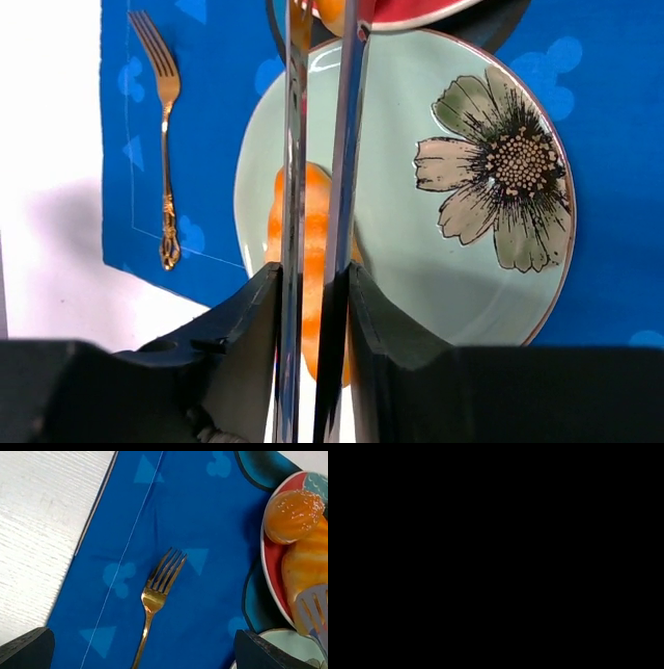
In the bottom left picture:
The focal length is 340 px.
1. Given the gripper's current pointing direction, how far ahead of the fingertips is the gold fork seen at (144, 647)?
Roughly 3.6 in.
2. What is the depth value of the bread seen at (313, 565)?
Roughly 14.7 in.
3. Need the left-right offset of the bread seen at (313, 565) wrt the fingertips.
Right 7.1 in.
